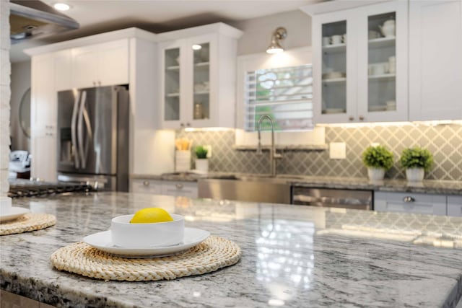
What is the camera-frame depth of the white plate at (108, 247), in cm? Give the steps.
Opposite edges: (82, 240), (209, 236)
Actual size across the view ~ 24.4 cm
Size in the image = sqrt((209 - 82)**2 + (240 - 236)**2) = 127 px
Focal length ~ 430 px
Distance = focal length * actual size / size in the image = 430 * 24.4 / 127 = 82.6 cm
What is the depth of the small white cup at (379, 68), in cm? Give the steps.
Opposite edges: (368, 69), (388, 68)
Actual size across the view ~ 15.5 cm
Size in the image = sqrt((388 - 368)**2 + (69 - 68)**2) = 20 px
Distance = focal length * actual size / size in the image = 430 * 15.5 / 20 = 333.2 cm
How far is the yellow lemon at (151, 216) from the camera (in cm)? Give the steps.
Opposite edges: (130, 219), (173, 219)
Actual size across the view ~ 8.4 cm
Size in the image = 173 - 130 = 43 px
Distance = focal length * actual size / size in the image = 430 * 8.4 / 43 = 84.0 cm
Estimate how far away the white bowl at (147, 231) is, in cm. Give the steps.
Opposite edges: (110, 232), (184, 231)
Actual size across the view ~ 14.2 cm
Size in the image = sqrt((184 - 110)**2 + (232 - 231)**2) = 74 px
Distance = focal length * actual size / size in the image = 430 * 14.2 / 74 = 82.5 cm
